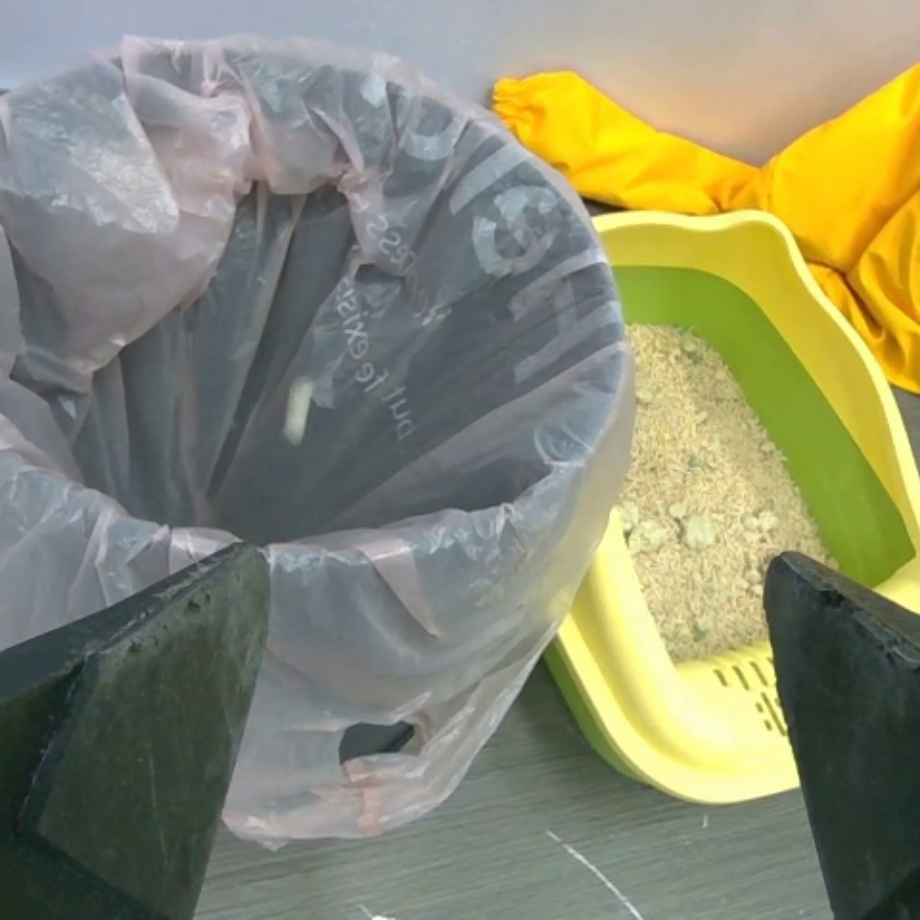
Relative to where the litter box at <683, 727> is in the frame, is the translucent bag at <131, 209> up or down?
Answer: up
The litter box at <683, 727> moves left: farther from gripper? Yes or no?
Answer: no
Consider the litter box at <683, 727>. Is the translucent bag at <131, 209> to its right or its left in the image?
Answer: left
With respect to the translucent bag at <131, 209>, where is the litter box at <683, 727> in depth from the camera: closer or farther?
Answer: farther
